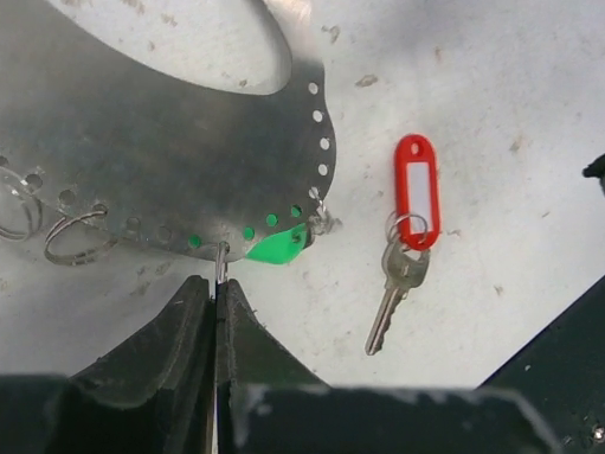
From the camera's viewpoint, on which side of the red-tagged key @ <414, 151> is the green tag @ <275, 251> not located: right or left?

Right.

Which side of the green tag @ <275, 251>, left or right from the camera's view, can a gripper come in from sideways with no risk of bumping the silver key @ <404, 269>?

Left.

